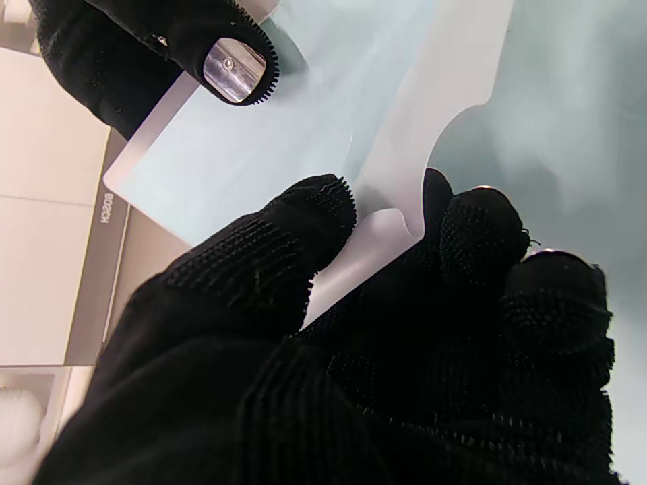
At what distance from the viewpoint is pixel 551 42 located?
0.473ft

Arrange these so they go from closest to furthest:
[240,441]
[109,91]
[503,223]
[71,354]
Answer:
[240,441] < [503,223] < [109,91] < [71,354]

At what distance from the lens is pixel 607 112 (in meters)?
0.117

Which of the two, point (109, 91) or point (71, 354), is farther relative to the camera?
point (71, 354)

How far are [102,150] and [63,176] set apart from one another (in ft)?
0.221

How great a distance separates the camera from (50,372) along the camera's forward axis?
53.3cm

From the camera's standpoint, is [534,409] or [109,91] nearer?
[534,409]

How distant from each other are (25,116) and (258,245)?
0.688 m

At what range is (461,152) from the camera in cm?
20.0

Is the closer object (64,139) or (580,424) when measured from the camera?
(580,424)

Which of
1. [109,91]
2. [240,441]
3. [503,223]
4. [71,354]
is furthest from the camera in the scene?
[71,354]

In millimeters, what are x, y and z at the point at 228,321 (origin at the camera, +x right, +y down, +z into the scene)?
(-17, 14, 67)

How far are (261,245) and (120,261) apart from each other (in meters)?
0.593

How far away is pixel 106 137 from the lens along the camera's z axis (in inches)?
23.87

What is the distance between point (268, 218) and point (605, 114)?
0.393 ft

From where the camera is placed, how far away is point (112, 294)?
57.2cm

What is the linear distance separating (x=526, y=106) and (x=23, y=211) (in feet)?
2.159

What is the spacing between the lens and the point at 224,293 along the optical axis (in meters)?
0.069

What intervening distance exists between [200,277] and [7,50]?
753 mm

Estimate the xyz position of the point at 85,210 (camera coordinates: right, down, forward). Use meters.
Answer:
(-0.359, -0.048, 0.580)

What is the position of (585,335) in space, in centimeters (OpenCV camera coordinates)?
(5.0, 1.8, 6.6)

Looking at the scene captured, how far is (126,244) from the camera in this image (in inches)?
23.55

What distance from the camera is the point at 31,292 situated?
54.3 centimetres
